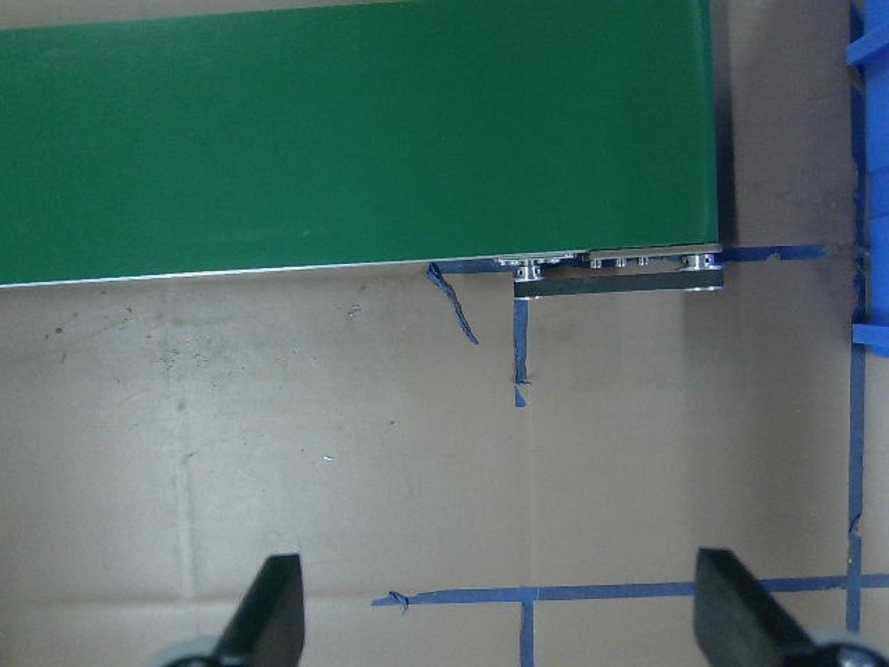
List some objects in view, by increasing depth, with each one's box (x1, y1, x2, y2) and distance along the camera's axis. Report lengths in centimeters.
1. black metal bar: [514, 270, 724, 299]; 38.2 cm
2. green board: [0, 0, 717, 285]; 38.3 cm

